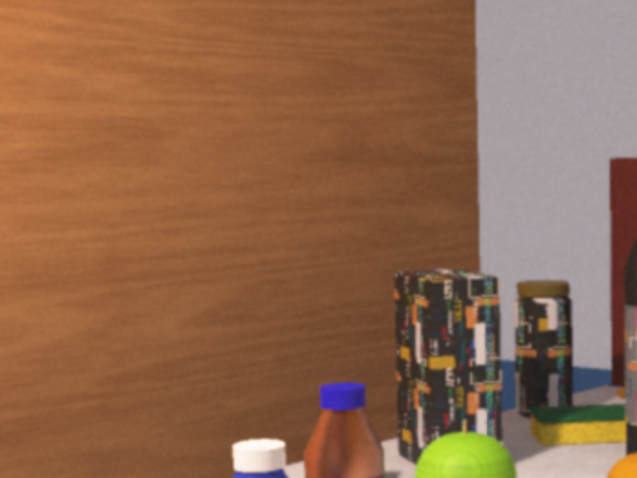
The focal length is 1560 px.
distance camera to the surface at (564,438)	1.52 m
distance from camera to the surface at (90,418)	1.57 m
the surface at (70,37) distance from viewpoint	1.54 m
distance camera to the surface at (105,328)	1.58 m
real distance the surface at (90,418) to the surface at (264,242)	0.29 m
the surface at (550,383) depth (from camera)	1.66 m
